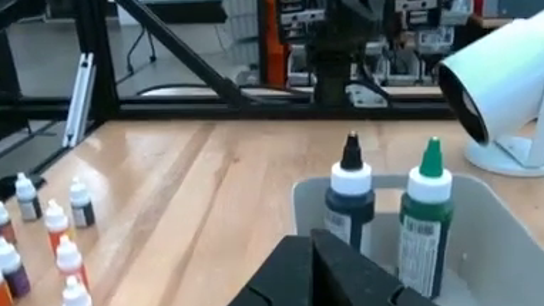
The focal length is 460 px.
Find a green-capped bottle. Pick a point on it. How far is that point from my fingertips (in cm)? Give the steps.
Where the fingertips would meet: at (308, 245), depth ≈ 10.9 cm
Green-capped bottle: at (427, 209), depth ≈ 29.9 cm
Forward = object depth − fingertip depth = 29.9 − 10.9 = 19.0 cm
Right of the fingertips ≈ 9.6 cm
Down from the fingertips ≈ 0.9 cm
Distance = √(forward² + right² + down²) = √(19.0² + 9.6² + 0.9²) = 21.3 cm
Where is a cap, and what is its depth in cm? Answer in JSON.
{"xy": [77, 299], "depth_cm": 30.0}
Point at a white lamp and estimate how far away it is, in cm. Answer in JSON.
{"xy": [510, 78], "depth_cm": 46.4}
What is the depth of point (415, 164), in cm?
54.9
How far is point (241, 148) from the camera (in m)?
0.615
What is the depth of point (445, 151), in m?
0.580
